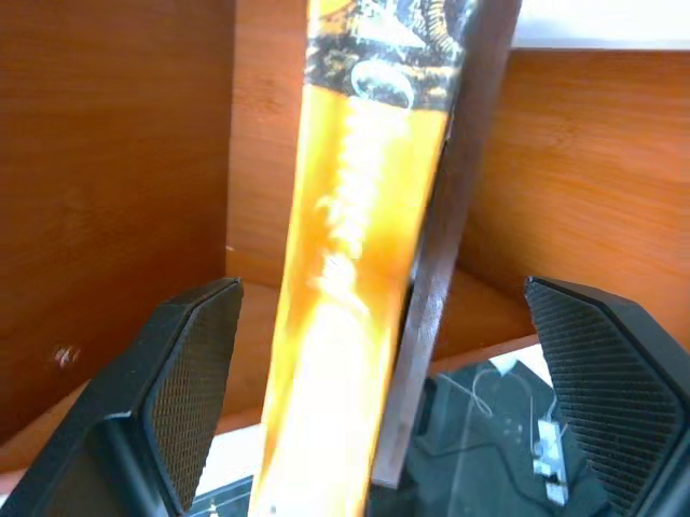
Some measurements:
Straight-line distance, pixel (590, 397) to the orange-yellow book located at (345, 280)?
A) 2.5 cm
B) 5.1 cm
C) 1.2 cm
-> B)
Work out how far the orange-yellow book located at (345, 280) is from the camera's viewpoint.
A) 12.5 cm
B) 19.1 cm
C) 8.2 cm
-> C)
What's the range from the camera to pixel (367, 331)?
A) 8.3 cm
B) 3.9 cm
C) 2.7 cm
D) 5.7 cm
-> A)
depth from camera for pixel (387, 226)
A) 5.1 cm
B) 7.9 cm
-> B)
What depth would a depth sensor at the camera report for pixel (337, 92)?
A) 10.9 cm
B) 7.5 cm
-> B)
